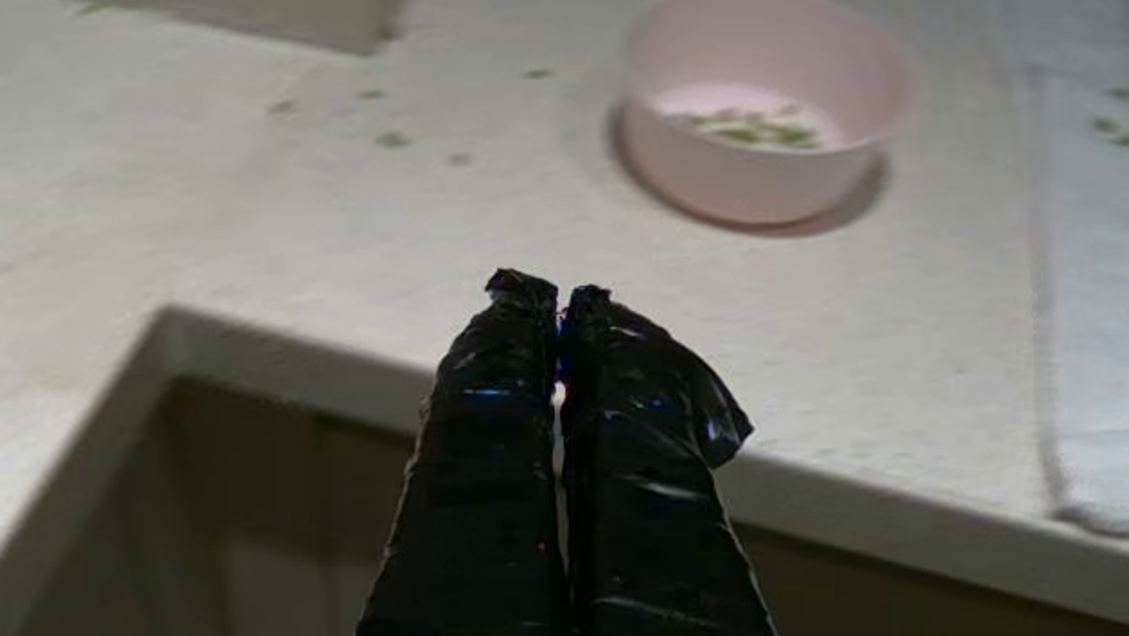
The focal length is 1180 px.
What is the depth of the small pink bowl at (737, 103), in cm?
48.1
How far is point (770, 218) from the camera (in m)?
0.46
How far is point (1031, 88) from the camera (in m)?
0.54
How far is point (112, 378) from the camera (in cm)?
41.1
